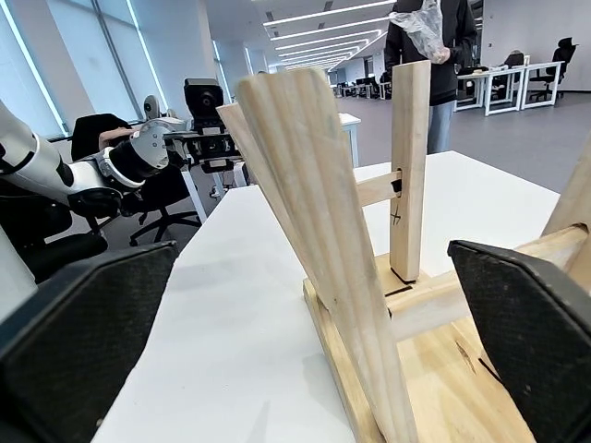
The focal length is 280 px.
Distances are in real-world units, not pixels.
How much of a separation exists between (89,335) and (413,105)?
0.263 metres

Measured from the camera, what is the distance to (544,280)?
61 millimetres

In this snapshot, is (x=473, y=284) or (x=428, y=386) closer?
(x=473, y=284)

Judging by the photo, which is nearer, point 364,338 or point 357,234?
point 357,234

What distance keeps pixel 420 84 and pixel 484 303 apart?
216 mm

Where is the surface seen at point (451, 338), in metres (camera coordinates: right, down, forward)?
(0.132, 0.094, 0.257)

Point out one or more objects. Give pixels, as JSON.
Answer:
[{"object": "leg", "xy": [323, 249]}]

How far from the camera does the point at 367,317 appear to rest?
11.3cm

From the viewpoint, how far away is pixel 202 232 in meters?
0.634

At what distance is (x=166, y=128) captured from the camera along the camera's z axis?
15.02 inches

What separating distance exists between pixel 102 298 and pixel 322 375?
240 mm

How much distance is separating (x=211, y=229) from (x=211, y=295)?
263 millimetres

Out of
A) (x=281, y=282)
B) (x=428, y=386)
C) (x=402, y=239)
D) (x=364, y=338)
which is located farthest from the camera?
(x=281, y=282)

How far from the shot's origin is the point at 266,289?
398 mm

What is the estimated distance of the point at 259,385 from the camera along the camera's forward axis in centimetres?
26.7

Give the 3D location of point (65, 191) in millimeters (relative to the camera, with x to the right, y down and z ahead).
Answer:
(-325, -59, 378)

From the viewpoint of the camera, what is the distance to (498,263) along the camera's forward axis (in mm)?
74

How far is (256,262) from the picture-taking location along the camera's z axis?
0.468 meters
